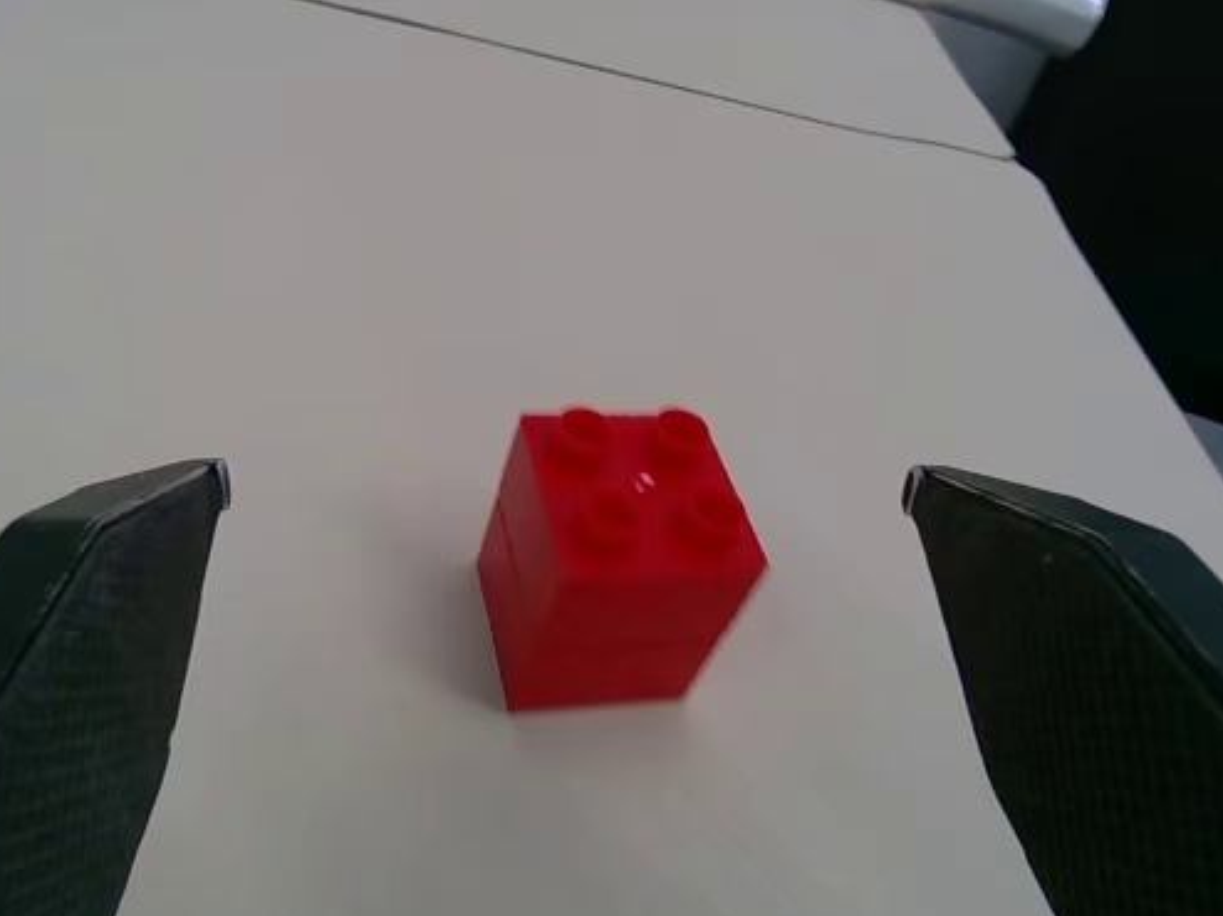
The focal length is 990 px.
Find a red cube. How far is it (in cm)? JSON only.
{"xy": [620, 555], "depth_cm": 13.3}
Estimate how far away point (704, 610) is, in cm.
13.9
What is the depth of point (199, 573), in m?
0.093
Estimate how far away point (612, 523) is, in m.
0.135
